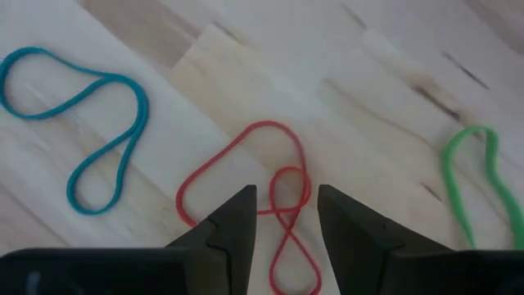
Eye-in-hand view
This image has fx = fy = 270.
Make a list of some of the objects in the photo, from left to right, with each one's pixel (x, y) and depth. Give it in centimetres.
teal rubber band: [133, 133], 13.6 cm
red rubber band: [287, 218], 13.3 cm
teal rubber band: [512, 206], 12.9 cm

